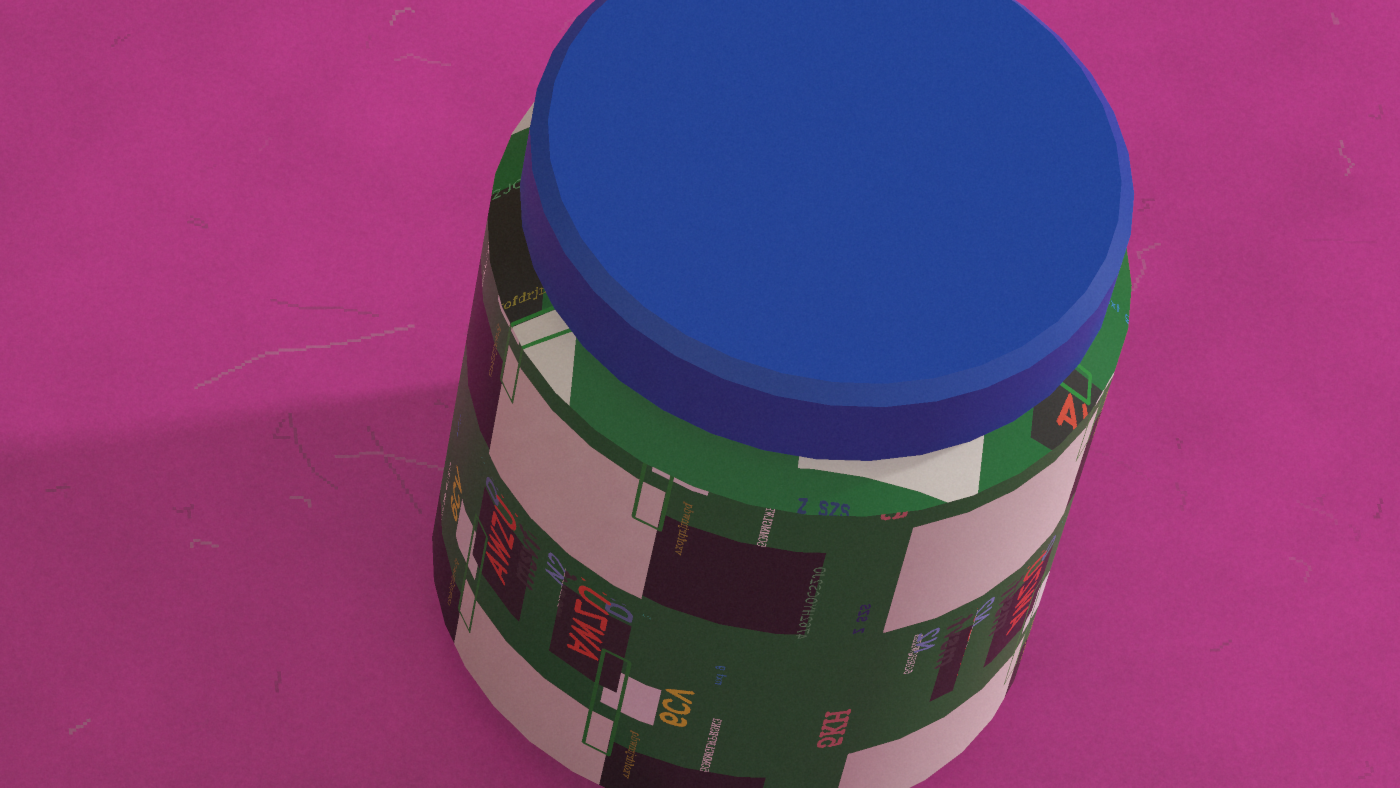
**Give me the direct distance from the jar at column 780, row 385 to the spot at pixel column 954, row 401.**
About 22 mm

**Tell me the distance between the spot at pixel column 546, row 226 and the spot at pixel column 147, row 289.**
About 118 mm

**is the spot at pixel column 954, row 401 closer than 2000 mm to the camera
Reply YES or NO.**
YES

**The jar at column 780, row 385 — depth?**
About 681 mm

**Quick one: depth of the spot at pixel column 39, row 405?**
About 781 mm

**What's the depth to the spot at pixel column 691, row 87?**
About 706 mm

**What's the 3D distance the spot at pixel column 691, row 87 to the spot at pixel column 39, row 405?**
About 124 mm

